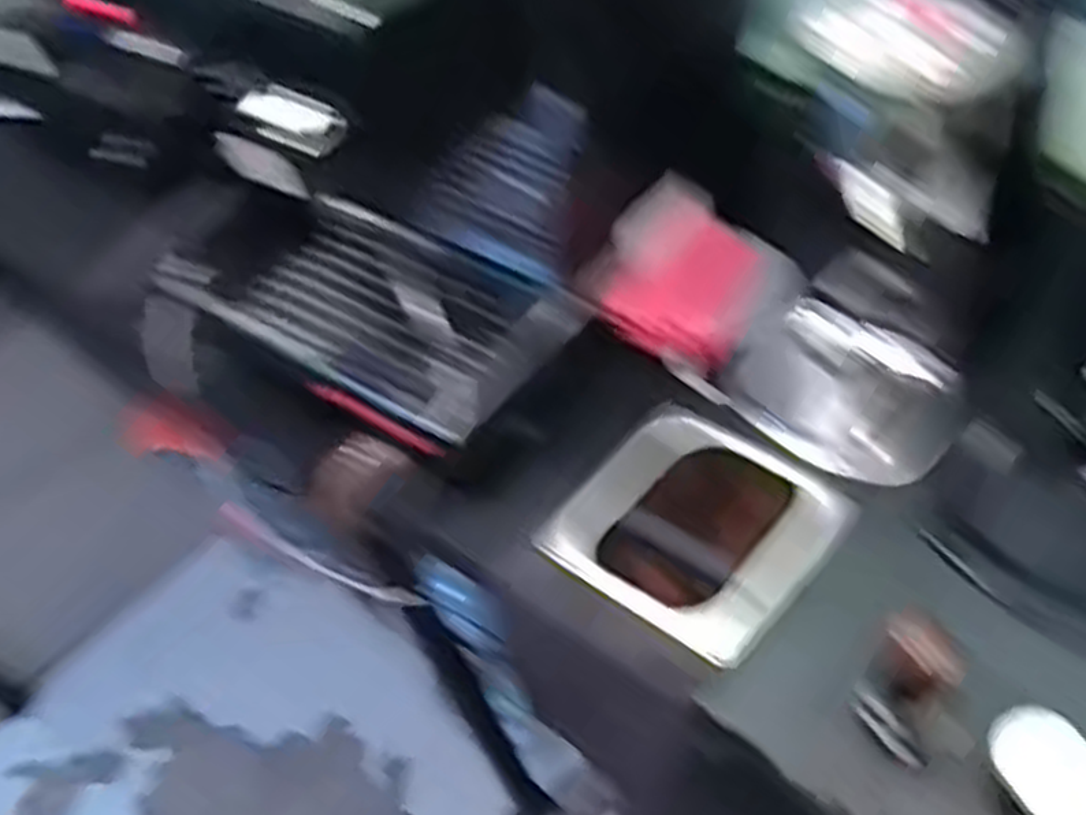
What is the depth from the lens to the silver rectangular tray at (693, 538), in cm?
81.3
